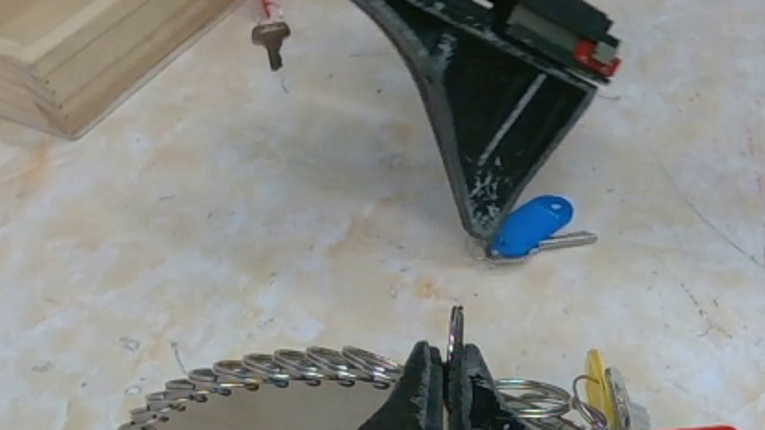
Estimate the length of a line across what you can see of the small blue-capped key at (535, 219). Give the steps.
True size ≈ 2.3 cm
Edges: (531, 201), (543, 249)
Apparent size = √((543 − 531)² + (249 − 201)²) = 49 px
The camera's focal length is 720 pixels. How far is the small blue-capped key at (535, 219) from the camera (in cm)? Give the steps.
Distance from the camera = focal length × true size / apparent size = 720 × 2.3 / 49 = 33.8 cm
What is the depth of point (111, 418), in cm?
28.8
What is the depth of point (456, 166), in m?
0.292
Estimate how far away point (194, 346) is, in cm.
30.8
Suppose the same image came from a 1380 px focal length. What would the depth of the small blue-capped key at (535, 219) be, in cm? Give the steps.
Distance from the camera = focal length × true size / apparent size = 1380 × 2.3 / 49 = 64.8 cm
